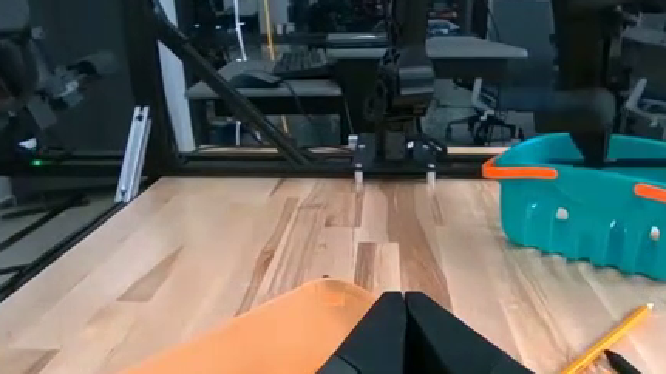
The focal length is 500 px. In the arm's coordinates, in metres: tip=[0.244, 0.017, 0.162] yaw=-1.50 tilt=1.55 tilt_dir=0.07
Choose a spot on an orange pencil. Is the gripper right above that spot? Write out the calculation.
Orange pencil: pixel (640, 312)
Where the gripper would land: below the picture
Gap right in the picture ≈ 0.223 m
Gap up in the picture ≈ 0.264 m
Picture right, in the arm's axes = (cos(yaw), sin(yaw)) = (cos(-1.50), sin(-1.50)) = (0.071, -0.997)
Picture up, in the arm's axes = (-sin(yaw), cos(yaw)) = (0.997, 0.071)
Move = gap right * picture right + gap up * picture up = 0.223 * (0.071, -0.997) + 0.264 * (0.997, 0.071) = (0.279, -0.204) m
Goal = tip + move = (0.244, 0.017) + (0.279, -0.204) = (0.523, -0.187) m
Distance to move = sqrt(0.279^2 + (-0.204)^2) = 0.346 m
Lined up (within 0.02 m)? 0.346 >= 0.02, so no
